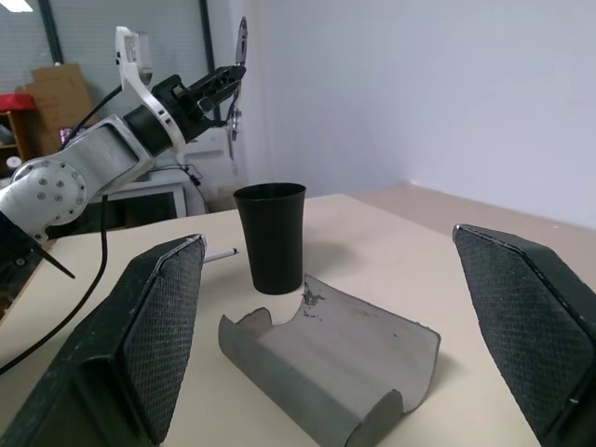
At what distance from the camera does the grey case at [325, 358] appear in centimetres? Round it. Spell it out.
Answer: thirty-one centimetres
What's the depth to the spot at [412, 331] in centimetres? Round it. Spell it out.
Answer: twenty-eight centimetres
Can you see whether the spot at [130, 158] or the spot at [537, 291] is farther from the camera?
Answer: the spot at [130, 158]
